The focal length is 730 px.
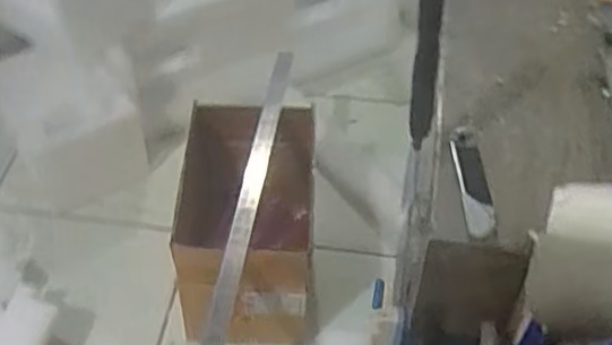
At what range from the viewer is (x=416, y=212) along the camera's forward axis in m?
0.55

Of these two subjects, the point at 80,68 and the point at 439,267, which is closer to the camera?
the point at 439,267

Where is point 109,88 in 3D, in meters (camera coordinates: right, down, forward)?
(-0.397, -0.169, 1.450)

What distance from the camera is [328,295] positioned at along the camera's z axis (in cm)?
140.8

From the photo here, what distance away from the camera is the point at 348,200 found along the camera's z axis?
139.4 centimetres

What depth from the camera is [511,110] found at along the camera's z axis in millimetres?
574

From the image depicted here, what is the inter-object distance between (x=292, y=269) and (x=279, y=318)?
114 mm

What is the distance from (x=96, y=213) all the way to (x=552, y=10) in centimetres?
96.5

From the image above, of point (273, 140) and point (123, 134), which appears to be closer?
point (273, 140)

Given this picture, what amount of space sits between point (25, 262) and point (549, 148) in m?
1.05

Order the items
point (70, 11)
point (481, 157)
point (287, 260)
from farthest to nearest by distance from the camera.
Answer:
point (70, 11) → point (287, 260) → point (481, 157)

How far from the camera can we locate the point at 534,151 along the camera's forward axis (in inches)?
21.67

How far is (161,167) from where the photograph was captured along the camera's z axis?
1496 millimetres

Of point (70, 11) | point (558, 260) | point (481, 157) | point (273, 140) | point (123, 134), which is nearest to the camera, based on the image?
point (558, 260)

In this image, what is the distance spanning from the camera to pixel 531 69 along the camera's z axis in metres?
0.61

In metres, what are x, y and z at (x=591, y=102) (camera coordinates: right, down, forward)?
(0.216, -0.052, 0.582)

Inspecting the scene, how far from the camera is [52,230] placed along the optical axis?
1.35 meters

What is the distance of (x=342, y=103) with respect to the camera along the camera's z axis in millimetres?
1634

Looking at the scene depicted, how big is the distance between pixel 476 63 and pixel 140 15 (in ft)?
2.73

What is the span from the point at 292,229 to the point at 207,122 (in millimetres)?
245

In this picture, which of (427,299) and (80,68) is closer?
(427,299)

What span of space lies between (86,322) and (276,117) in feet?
1.53

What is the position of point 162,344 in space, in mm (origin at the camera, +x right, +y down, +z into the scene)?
(-240, 287, 1182)
